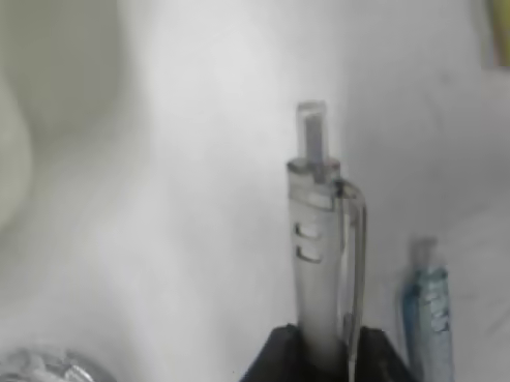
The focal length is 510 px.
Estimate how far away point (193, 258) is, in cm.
18.4
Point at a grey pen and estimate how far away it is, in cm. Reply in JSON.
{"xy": [328, 207], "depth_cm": 10.5}
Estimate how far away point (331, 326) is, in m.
0.115
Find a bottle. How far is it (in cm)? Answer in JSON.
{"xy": [426, 313], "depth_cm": 17.9}
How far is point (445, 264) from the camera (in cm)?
18.2
